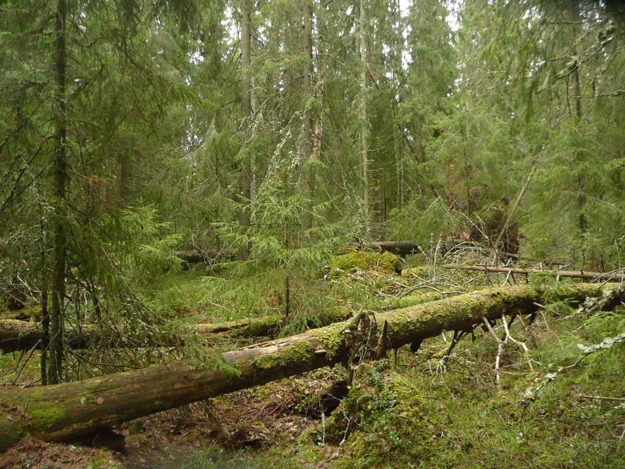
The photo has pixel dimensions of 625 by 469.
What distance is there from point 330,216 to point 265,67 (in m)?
4.03

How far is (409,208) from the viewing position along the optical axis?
14.3 metres

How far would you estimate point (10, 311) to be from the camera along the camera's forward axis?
27.9 feet

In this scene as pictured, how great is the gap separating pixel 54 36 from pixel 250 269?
3545mm

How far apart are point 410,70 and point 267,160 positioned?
9635mm

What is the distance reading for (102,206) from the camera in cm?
378

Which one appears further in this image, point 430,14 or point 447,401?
point 430,14

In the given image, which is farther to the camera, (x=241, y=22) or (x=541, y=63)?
(x=241, y=22)

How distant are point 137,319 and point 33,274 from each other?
98 centimetres

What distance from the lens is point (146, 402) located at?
3830mm

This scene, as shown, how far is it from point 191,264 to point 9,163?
1071 centimetres

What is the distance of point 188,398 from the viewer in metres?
4.05

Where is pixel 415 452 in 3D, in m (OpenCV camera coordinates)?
(0.93, 1.95, 3.52)

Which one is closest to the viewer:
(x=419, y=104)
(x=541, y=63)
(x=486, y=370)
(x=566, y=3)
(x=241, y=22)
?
(x=566, y=3)

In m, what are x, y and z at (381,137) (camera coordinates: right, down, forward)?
(3.48, -4.89, 19.70)

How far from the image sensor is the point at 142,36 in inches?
171

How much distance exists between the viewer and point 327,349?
4.77 meters

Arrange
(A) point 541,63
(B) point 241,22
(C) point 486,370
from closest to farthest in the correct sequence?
(A) point 541,63, (C) point 486,370, (B) point 241,22

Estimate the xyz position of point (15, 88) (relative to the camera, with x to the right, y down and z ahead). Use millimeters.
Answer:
(-2679, -1319, 3537)

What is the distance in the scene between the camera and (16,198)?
3.44 metres

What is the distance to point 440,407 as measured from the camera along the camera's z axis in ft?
14.2

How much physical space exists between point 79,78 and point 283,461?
438cm

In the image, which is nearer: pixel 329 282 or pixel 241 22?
pixel 329 282
